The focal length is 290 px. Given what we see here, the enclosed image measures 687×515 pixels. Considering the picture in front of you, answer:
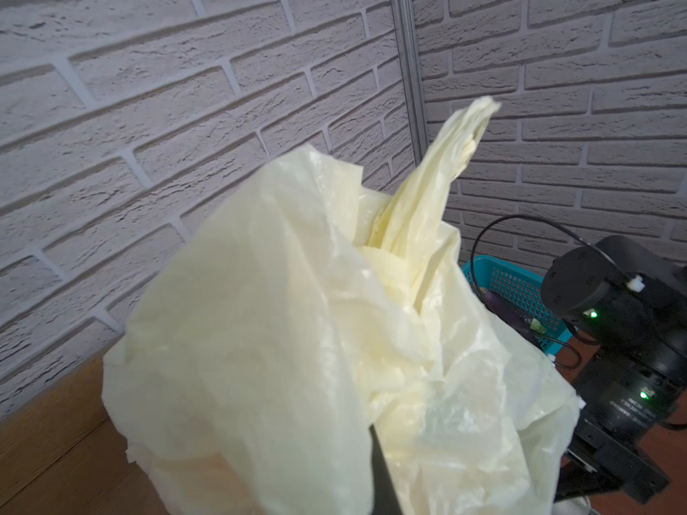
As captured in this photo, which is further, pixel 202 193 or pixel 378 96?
pixel 378 96

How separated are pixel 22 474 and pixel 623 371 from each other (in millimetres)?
646

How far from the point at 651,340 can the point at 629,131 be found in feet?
1.54

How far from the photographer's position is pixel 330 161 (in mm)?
93

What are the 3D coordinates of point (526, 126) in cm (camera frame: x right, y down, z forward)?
(38.9, -25.8, 60.2)

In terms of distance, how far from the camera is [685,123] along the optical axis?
1.458 feet

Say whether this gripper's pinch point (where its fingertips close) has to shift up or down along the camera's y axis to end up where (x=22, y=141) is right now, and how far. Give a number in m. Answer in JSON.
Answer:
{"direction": "up", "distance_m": 0.165}

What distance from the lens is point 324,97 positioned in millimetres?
565

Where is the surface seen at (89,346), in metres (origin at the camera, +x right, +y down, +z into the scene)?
(-0.334, 0.111, 0.396)

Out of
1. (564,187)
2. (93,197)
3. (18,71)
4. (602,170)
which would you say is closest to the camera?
(18,71)

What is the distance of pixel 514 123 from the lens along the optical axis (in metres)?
0.62

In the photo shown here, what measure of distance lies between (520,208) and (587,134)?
0.20 m

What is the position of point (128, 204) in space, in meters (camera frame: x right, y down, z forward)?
(-0.275, -0.063, 0.390)

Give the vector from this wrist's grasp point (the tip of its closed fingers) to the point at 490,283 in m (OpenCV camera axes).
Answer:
(0.376, 0.010, 0.634)

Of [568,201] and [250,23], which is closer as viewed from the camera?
[250,23]

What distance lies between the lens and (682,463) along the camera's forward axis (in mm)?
407

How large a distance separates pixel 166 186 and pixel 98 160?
7.2 cm

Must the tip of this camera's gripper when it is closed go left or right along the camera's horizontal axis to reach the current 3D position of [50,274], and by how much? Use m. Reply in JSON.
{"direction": "left", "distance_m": 0.343}

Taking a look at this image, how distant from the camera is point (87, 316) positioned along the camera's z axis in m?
0.39

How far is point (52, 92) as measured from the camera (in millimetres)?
325

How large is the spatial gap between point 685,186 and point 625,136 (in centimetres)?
12.8

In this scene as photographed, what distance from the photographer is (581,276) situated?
229mm

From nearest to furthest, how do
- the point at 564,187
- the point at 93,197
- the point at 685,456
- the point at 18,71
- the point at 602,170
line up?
the point at 18,71
the point at 93,197
the point at 685,456
the point at 602,170
the point at 564,187

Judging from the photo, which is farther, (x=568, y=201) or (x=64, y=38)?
(x=568, y=201)

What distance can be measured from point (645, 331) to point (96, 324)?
592 mm

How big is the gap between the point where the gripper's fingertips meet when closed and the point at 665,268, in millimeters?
281

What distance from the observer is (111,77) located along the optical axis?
0.35 meters
